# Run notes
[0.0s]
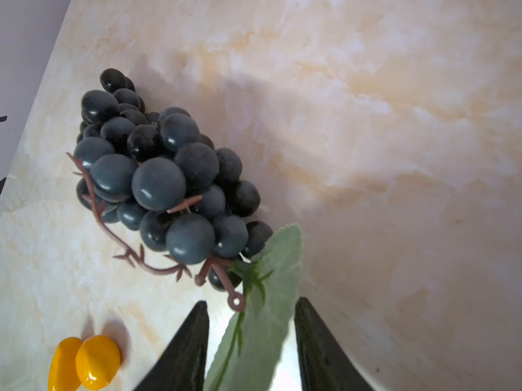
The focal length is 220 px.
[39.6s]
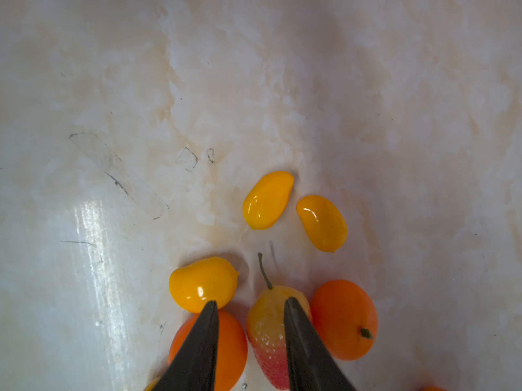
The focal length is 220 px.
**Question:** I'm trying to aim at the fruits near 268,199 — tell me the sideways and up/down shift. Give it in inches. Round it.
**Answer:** 0 right, then 1 up

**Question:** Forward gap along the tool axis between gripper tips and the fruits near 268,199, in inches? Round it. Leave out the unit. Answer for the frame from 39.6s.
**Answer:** 2

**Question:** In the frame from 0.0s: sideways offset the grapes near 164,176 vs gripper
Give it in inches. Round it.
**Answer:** 1 left

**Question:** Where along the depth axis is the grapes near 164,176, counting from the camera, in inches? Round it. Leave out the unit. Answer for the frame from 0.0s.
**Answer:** 3

